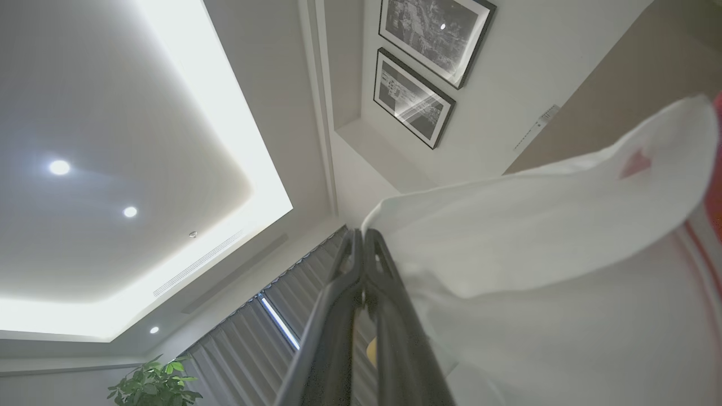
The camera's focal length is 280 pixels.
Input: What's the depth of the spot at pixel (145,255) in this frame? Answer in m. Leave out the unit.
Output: 2.390
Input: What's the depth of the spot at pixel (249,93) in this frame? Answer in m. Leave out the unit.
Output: 1.856
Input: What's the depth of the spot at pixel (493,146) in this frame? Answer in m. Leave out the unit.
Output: 1.499
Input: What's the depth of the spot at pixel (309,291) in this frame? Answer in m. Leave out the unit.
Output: 3.618
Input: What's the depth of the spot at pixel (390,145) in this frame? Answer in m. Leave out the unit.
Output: 2.258
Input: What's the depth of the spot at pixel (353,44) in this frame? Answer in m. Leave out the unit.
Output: 1.801
